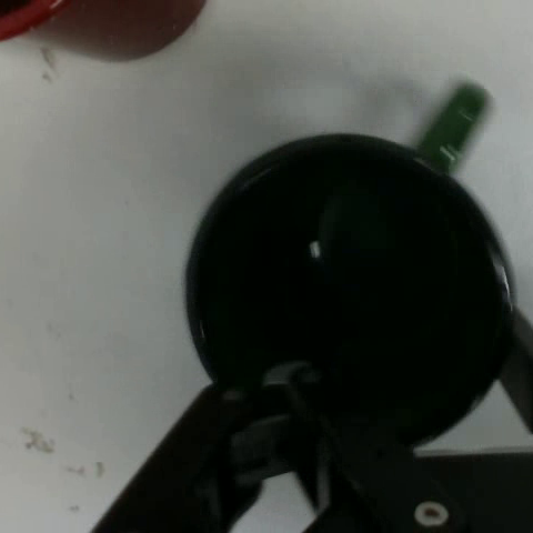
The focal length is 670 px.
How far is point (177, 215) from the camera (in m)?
0.267
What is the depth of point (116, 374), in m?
0.281
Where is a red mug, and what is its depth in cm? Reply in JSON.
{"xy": [94, 22], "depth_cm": 20.4}
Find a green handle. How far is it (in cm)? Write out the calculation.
Position in the image: (455, 118)
Endpoints: (435, 115), (472, 136)
Apparent size = √((472 - 435)² + (136 - 115)²) = 43 px
Physical size ≈ 1.3 cm
Depth = focal length · physical size / apparent size = 670 · 1.3 / 43 = 20.3 cm
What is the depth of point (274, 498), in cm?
27.5
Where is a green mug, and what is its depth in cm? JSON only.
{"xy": [339, 268], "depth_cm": 24.4}
